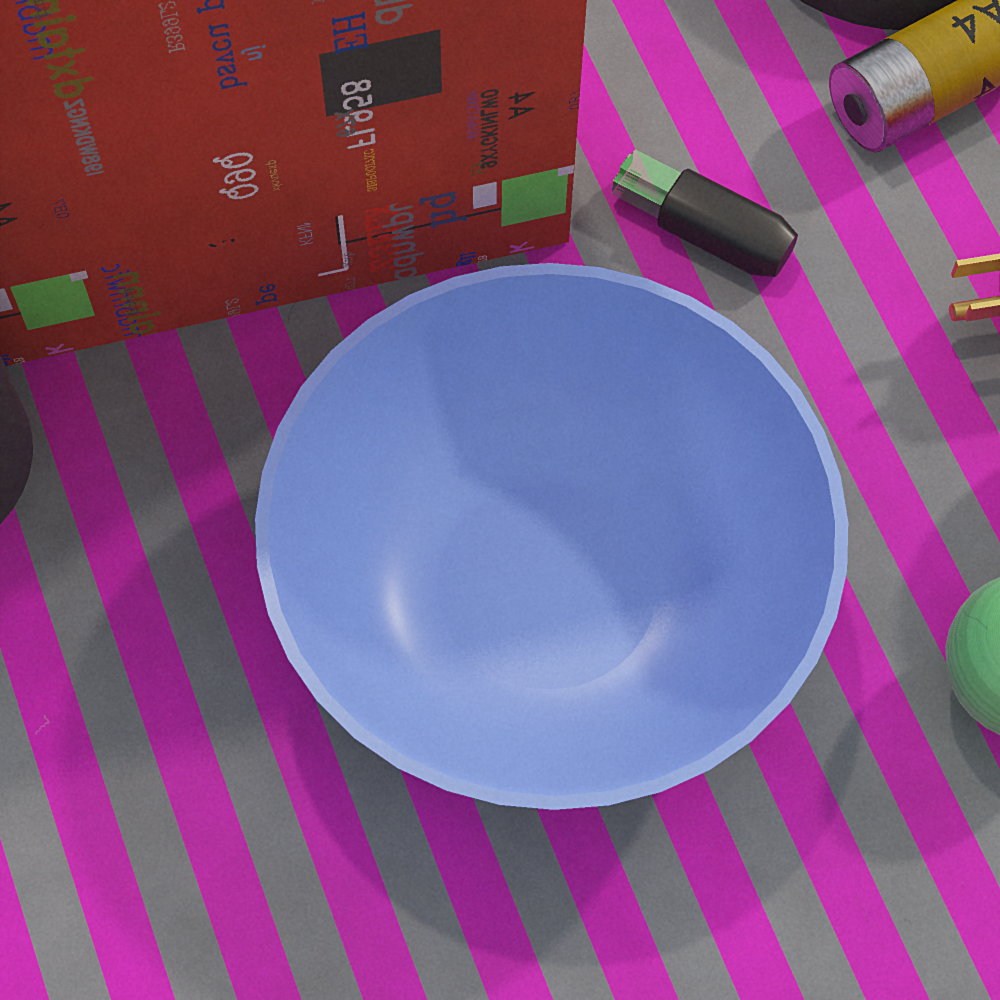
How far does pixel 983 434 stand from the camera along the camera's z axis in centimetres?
53.8

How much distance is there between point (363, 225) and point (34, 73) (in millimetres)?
109

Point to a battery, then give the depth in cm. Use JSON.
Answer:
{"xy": [918, 74], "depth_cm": 55.2}

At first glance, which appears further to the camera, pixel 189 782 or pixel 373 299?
pixel 373 299

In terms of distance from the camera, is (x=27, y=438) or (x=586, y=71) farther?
(x=586, y=71)

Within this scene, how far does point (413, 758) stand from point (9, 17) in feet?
0.585

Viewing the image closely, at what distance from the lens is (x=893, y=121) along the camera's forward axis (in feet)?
1.813

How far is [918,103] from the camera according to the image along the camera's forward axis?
554mm

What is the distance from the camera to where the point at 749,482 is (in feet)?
1.672

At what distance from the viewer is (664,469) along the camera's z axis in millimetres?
523

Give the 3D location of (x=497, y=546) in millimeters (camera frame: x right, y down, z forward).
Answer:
(-1, 11, 519)

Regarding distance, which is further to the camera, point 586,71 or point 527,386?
point 586,71

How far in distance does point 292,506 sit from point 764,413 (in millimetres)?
114

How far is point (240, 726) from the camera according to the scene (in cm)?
50.4

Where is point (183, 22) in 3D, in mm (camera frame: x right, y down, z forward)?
(-65, -99, 436)

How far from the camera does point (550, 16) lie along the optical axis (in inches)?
18.35

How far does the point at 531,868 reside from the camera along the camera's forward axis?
1.611 ft

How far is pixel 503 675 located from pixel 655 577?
0.045 m
